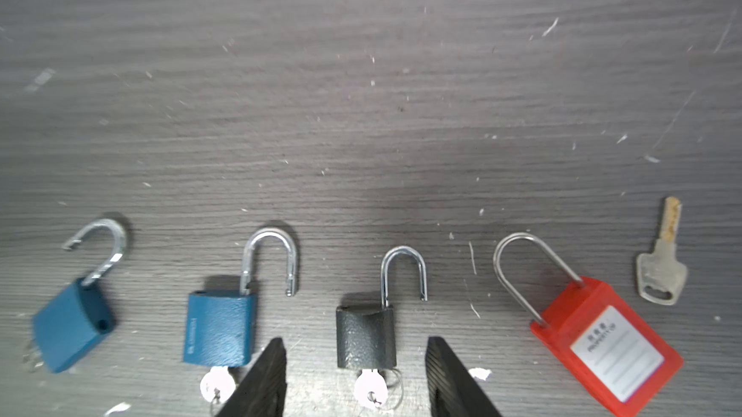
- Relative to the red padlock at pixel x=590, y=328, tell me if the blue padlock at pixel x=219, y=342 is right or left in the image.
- left
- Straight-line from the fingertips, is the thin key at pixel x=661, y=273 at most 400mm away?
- yes
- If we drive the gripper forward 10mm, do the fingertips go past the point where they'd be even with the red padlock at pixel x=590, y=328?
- no
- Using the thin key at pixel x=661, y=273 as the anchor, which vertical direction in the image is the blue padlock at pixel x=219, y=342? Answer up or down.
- down
